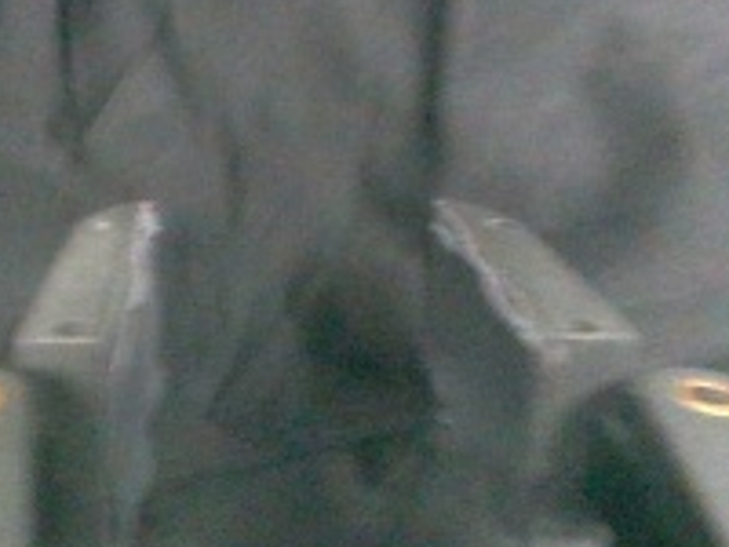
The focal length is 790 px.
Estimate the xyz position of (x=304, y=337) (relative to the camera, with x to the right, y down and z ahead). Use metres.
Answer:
(-0.012, 0.012, 0.149)

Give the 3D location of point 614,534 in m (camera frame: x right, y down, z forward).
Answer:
(0.022, 0.023, 0.078)

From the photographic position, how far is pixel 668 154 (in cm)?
15.2

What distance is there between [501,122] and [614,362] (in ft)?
0.249

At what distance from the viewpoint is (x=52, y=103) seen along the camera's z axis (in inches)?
5.10

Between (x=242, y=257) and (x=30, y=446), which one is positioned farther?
(x=242, y=257)

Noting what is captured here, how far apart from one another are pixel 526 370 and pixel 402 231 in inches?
2.77

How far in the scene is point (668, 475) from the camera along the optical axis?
67mm

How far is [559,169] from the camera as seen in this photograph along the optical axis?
0.493ft

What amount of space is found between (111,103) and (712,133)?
0.108 meters

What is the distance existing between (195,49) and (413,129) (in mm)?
41

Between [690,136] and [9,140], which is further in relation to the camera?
[690,136]

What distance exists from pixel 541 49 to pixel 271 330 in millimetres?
70

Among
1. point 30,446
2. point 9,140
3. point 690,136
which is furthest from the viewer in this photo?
point 690,136

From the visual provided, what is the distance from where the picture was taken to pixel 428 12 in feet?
0.466

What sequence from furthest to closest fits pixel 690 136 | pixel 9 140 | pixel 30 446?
pixel 690 136, pixel 9 140, pixel 30 446

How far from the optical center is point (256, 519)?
15.8 cm

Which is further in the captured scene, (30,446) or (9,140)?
(9,140)

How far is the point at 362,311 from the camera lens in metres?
0.149

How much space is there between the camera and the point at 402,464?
15.8 cm

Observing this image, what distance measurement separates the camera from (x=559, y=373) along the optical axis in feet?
0.254

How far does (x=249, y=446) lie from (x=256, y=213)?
0.045 m

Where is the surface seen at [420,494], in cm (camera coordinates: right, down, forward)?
(1.0, 4.2, 15.9)
